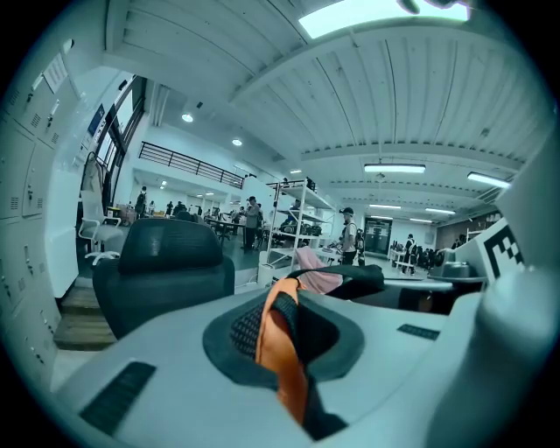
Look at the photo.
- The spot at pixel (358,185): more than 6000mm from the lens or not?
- no
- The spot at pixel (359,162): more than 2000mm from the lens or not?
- yes
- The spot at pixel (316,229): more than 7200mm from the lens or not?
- no
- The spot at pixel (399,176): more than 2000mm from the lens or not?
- yes
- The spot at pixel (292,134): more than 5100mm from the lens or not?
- no
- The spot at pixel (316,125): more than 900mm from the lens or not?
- yes
